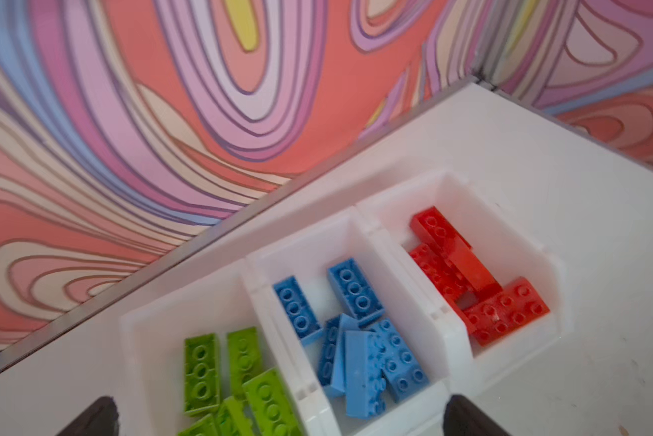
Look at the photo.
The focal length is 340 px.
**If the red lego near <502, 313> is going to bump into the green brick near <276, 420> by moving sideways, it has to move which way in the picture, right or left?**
Left.

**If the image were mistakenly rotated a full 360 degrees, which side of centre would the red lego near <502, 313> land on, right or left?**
Right.

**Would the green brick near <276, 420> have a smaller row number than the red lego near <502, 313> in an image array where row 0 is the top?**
No.

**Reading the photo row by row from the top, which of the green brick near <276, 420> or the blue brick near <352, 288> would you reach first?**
The blue brick.

